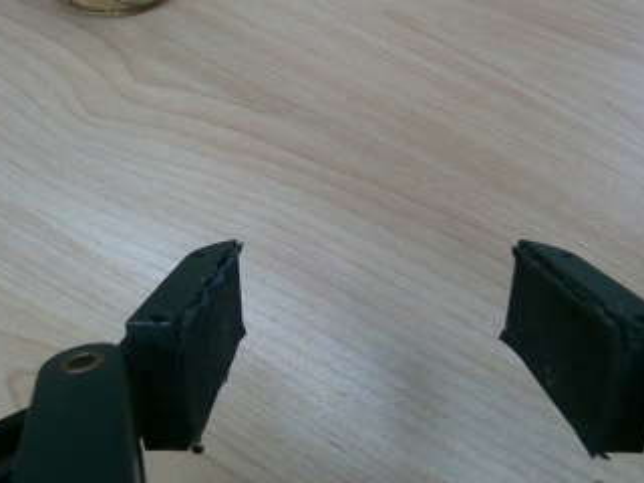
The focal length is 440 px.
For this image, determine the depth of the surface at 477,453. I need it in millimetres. 131 millimetres.
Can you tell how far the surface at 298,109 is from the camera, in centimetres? 19.1 centimetres.
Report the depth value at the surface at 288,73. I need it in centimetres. 20.1 centimetres.
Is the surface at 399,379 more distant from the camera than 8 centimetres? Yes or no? Yes.
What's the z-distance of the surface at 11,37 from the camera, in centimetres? 20.5 centimetres.
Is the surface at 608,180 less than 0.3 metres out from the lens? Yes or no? Yes.
